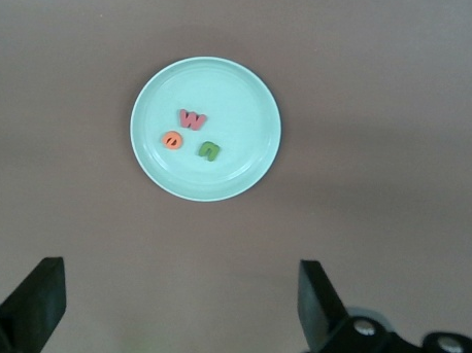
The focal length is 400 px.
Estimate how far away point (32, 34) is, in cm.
52.4
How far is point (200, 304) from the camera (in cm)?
62.1
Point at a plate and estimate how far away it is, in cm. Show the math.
Pixel: (222, 152)
Endpoints: (153, 181), (257, 77)
Size in the image = √((257 − 153)² + (181 − 77)²) = 147 px
True size ≈ 19.8 cm
Depth = focal length × true size ÷ size in the image = 400 × 19.8 ÷ 147 = 53.9 cm
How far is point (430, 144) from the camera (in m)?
0.554
